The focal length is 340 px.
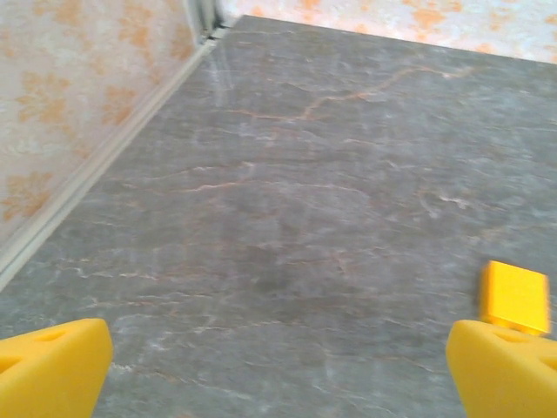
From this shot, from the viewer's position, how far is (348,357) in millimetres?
210

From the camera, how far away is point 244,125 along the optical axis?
332 mm

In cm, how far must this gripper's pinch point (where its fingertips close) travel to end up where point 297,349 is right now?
13.3

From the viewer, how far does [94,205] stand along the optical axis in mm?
289

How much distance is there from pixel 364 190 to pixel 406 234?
0.050 m

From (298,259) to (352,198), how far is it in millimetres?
69

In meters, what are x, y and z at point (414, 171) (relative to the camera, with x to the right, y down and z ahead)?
(0.119, -0.032, 0.288)

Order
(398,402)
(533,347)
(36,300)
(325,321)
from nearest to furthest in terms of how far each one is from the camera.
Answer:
(533,347), (398,402), (325,321), (36,300)

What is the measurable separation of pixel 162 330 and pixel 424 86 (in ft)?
1.088

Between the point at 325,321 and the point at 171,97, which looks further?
the point at 171,97

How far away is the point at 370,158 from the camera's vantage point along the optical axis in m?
0.299

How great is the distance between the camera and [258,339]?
21.9 cm

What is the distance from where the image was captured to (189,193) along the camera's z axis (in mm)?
289

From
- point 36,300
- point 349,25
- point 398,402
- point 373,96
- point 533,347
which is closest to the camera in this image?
point 533,347

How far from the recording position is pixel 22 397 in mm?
63

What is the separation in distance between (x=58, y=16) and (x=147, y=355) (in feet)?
1.005

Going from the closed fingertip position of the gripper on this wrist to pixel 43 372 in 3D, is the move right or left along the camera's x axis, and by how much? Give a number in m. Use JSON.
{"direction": "left", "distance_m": 0.048}

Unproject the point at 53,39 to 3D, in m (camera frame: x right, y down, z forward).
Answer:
(-0.202, -0.156, 0.311)

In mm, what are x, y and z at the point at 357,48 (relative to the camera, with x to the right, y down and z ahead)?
(96, -187, 395)

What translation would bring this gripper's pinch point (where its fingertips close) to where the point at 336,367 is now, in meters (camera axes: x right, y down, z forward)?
(0.037, 0.062, 0.114)

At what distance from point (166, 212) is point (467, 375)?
0.790 feet

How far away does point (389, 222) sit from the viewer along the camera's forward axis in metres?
0.262

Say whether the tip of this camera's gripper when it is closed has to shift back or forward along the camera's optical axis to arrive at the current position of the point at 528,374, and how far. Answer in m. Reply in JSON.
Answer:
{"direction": "back", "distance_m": 0.028}

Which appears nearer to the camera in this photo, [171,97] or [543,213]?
[543,213]

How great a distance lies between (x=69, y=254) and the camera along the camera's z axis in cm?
26.3

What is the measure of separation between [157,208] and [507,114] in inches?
13.06

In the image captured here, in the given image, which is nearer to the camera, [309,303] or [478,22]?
[309,303]
